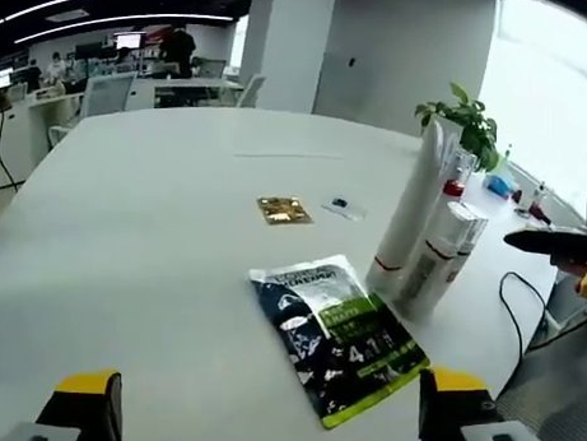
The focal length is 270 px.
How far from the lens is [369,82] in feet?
9.715

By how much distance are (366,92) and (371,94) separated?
9.7 cm

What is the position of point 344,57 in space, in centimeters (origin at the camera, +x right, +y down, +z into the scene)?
(74.5, -225.5, 319.9)

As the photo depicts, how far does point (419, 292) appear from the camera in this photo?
233 mm

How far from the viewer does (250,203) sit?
0.378 m

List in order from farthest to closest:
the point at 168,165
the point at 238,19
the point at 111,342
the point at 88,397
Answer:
the point at 238,19 > the point at 168,165 > the point at 111,342 > the point at 88,397

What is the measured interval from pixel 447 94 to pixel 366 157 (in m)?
2.266

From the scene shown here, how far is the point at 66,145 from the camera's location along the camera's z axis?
488 mm

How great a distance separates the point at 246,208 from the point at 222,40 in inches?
234.23

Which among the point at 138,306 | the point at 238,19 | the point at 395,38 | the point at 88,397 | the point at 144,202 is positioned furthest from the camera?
the point at 238,19

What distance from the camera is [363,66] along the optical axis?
9.794 ft

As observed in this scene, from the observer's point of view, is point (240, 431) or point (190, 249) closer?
point (240, 431)

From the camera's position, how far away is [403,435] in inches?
5.63

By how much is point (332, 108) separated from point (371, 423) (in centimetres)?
384.8

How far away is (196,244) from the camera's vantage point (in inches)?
11.06

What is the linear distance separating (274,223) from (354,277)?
0.410ft

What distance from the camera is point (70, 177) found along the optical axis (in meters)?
0.357

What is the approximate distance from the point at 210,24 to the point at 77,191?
5921mm

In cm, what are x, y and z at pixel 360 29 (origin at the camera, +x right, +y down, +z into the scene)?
(95.9, -257.0, 287.3)

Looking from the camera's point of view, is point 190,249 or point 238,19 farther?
point 238,19

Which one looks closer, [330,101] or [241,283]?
[241,283]

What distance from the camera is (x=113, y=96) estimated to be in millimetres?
1328

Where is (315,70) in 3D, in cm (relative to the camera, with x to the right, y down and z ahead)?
(28.9, -177.2, 283.0)
